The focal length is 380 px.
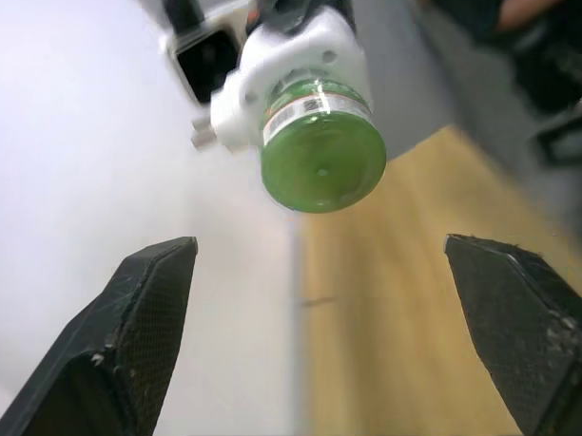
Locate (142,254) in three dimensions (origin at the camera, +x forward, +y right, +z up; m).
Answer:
(0.085, -0.034, -0.008)

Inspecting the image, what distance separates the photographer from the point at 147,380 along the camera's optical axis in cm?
6.9

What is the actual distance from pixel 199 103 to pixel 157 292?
0.175 metres

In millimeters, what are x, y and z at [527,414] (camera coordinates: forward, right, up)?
(70, 45, -38)

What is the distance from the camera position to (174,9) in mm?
201

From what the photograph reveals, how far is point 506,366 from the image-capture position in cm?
7.7

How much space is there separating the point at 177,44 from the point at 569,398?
8.73 inches

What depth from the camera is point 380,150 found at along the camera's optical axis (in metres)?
0.127

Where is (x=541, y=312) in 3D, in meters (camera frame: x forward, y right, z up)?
(0.066, 0.045, -0.017)

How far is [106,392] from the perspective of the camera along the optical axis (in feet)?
0.202

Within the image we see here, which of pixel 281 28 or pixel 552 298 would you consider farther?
pixel 281 28

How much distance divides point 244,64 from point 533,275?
126 mm

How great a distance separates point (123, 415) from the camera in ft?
0.209

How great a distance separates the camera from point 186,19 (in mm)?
203

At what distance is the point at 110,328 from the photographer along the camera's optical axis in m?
0.062

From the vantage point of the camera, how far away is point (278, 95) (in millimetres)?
141

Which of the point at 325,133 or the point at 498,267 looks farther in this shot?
the point at 325,133

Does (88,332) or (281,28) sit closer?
(88,332)

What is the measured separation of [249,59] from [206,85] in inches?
3.18

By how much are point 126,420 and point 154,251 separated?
0.116 feet

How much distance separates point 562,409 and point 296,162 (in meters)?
0.094
